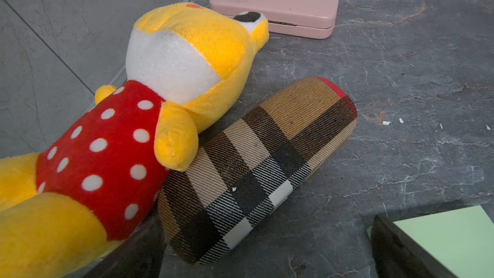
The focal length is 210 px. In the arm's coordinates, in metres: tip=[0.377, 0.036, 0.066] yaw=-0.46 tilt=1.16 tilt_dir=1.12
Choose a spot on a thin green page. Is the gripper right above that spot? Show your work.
Thin green page: at (459, 236)
Where the gripper would land: (269, 252)
Gap right in the picture ≈ 0.117 m
Gap up in the picture ≈ 0.005 m
Picture right, in the arm's axes = (cos(yaw), sin(yaw)) = (cos(-0.46), sin(-0.46)) = (0.896, -0.444)
Picture up, in the arm's axes = (-sin(yaw), cos(yaw)) = (0.444, 0.896)
Move = gap right × picture right + gap up × picture up = 0.117 × (0.896, -0.444) + 0.005 × (0.444, 0.896) = (0.107, -0.047) m
New position = tip + move = (0.377, 0.036) + (0.107, -0.047) = (0.484, -0.011) m
Length of the move = √(0.107² + (-0.047)²) = 0.117 m
Lined up (within 0.02 m)? 0.117 ≥ 0.02, so no
